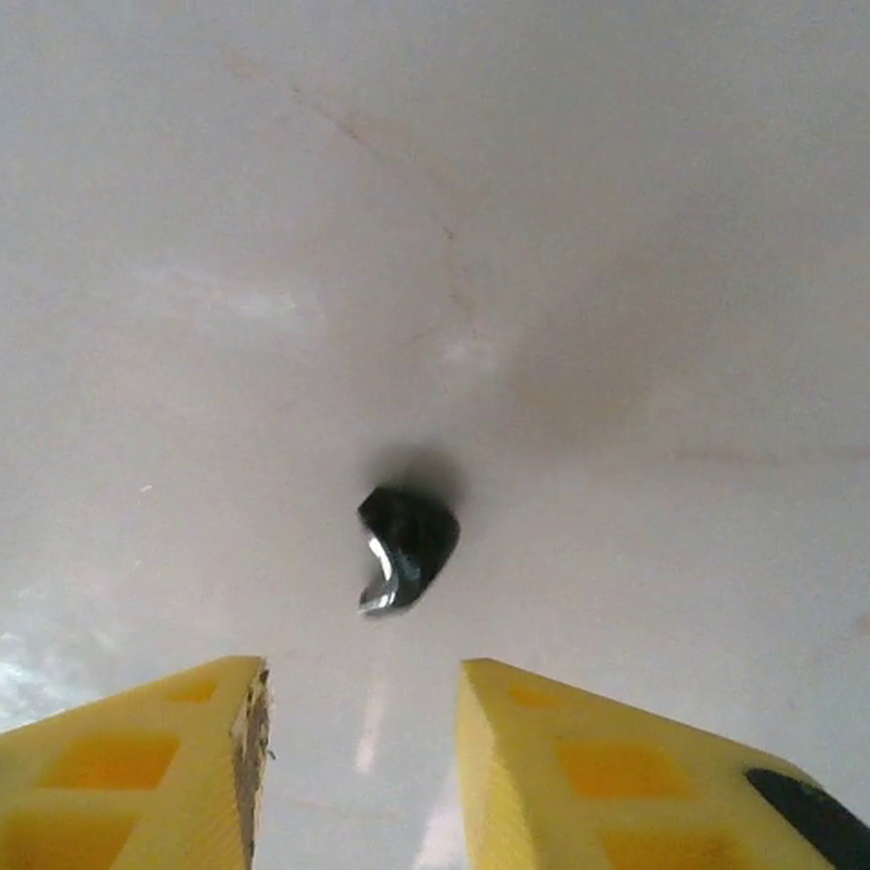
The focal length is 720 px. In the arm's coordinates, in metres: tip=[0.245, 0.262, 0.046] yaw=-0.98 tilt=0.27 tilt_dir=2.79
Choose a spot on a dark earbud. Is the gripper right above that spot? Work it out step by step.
Dark earbud: pixel (406, 541)
Going straight down, the gripper lands at: (392, 572)
Gap right in the image ~ 0.002 m
Gap up in the image ~ 0.006 m
Image right, in the arm's axes = (cos(yaw), sin(yaw)) = (cos(-0.98), sin(-0.98)) = (0.557, -0.830)
Image up, in the arm's axes = (-sin(yaw), cos(yaw)) = (0.830, 0.557)
Move = gap right * image right + gap up * image up = 0.002 * (0.557, -0.830) + 0.006 * (0.830, 0.557) = (0.006, 0.002) m
New position = tip + move = (0.245, 0.262) + (0.006, 0.002) = (0.251, 0.264) m
Length of the move = sqrt(0.006**2 + 0.002**2) = 0.006 m
Lined up (within 0.02 m)? 0.006 < 0.02, so yes
